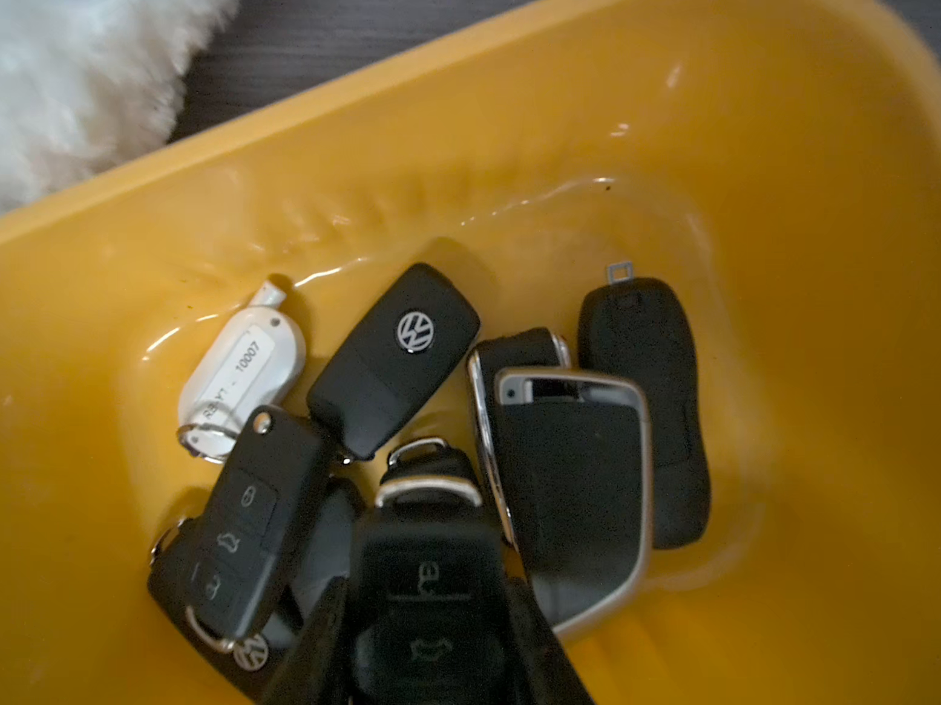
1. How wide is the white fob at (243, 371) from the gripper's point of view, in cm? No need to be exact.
3 centimeters.
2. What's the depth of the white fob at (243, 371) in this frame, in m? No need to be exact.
0.13 meters.
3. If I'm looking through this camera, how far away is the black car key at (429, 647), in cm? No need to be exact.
7 centimeters.
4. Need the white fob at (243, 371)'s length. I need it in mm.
52 millimeters.
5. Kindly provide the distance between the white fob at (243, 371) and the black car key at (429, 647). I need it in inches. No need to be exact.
4 inches.
